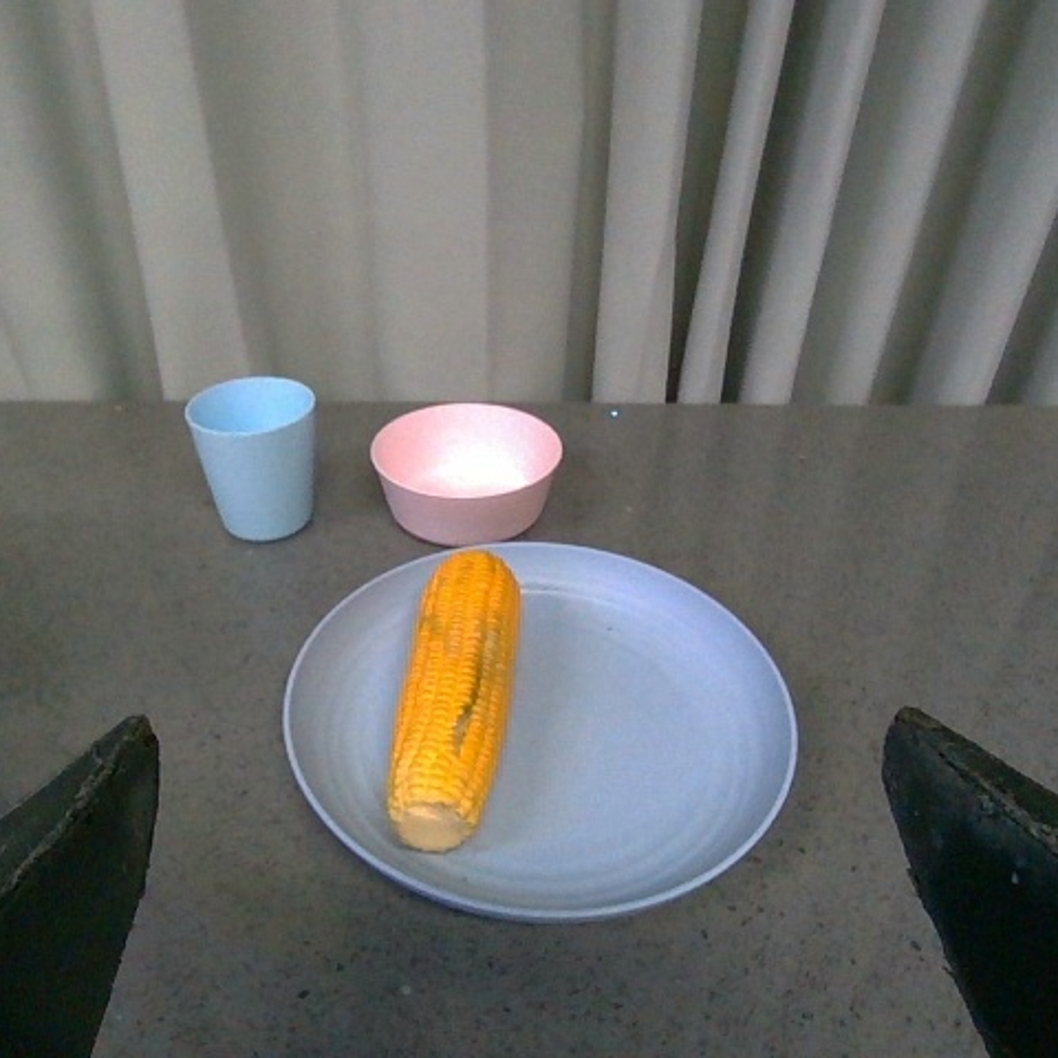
The width of the corn @ (457, 688) is 5 cm.
The camera sees the plate @ (649, 761) at a depth of 39 cm.
